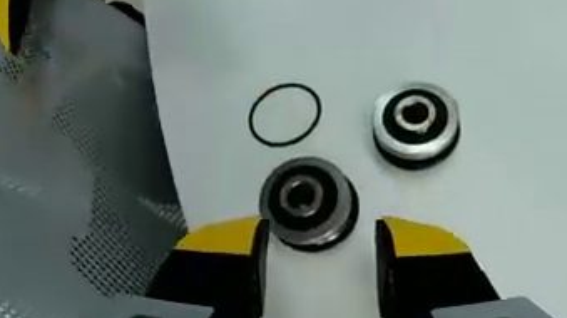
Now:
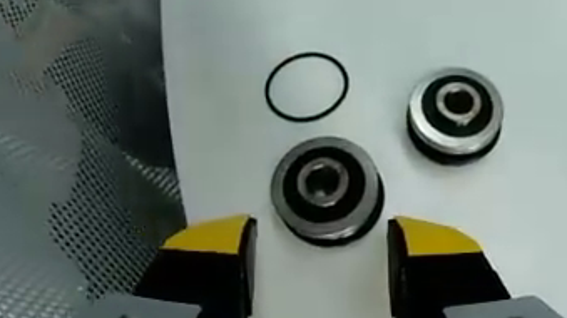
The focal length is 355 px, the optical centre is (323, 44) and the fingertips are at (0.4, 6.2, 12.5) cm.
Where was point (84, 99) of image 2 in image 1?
[91, 145]
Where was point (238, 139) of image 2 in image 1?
[229, 164]
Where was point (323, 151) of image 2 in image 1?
[300, 169]
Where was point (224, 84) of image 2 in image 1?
[213, 119]
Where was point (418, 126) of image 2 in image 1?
[382, 139]
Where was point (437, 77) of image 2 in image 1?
[395, 93]
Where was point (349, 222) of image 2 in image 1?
[327, 229]
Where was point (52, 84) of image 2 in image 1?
[60, 134]
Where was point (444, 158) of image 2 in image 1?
[408, 164]
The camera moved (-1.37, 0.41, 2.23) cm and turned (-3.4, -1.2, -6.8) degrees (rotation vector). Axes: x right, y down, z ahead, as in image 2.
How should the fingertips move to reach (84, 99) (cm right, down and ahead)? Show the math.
In image 1: (91, 145)
Lens distortion: too large to triangulate
Depth: about 16.7 cm
Right of the camera: about -13.6 cm
Down from the camera: about 3.1 cm
From the fingertips = (right, down, depth) - fingertips = (-13.6, 3.1, 16.7) - (0.4, 6.2, 12.5) = (-14.0, -3.1, 4.2) cm
Between the fingers? no
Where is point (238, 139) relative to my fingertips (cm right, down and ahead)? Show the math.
In image 1: (229, 164)
Lens distortion: too large to triangulate
Depth: about 16.6 cm
Right of the camera: about -4.2 cm
Down from the camera: about 4.7 cm
From the fingertips = (right, down, depth) - fingertips = (-4.2, 4.7, 16.6) - (0.4, 6.2, 12.5) = (-4.6, -1.5, 4.1) cm
Between the fingers? no
